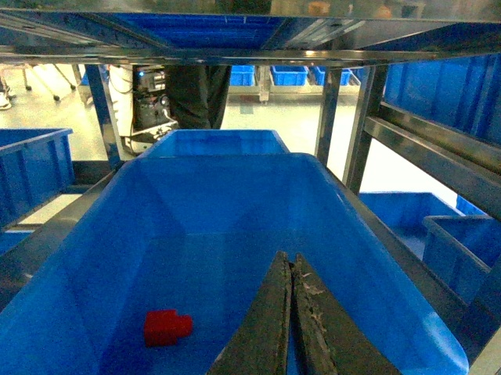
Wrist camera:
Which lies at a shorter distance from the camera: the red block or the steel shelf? The red block is nearer.
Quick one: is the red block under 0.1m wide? yes
